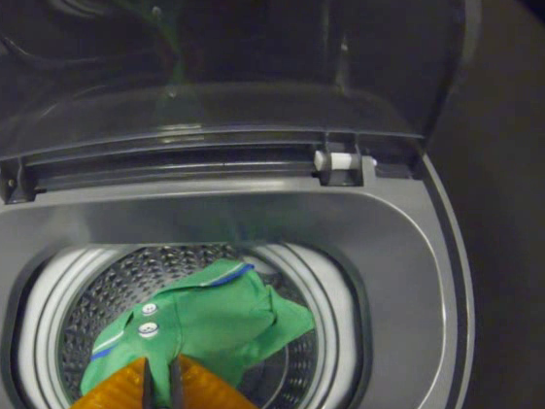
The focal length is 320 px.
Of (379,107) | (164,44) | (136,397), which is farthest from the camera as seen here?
(379,107)

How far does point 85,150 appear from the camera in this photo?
166 mm

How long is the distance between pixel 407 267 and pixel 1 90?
0.26 meters

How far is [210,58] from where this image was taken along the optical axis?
134mm

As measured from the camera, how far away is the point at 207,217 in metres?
0.20

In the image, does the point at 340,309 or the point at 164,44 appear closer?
the point at 164,44

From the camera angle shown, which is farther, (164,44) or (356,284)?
(356,284)

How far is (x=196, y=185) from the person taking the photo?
0.18m

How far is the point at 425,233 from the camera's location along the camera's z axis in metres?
0.18

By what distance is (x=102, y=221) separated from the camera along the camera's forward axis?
0.19m

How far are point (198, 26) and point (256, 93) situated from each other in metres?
0.05

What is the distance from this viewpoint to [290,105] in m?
0.17

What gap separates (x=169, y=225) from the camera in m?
0.20

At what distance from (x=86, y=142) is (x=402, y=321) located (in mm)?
228

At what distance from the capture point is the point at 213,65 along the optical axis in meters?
0.14

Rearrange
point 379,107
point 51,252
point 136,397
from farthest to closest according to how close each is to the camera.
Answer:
point 51,252 → point 379,107 → point 136,397

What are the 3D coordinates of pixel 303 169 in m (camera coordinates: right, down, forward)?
(0.019, -0.024, 0.192)

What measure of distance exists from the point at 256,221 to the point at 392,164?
0.338 ft

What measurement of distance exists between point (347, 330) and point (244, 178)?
0.447 ft

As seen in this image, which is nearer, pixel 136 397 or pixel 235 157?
pixel 136 397

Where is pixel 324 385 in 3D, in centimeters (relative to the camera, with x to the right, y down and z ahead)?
(4.6, 13.3, 18.2)

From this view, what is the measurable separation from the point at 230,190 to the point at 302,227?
0.201 ft

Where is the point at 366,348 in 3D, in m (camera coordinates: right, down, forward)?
(0.073, 0.106, 0.194)
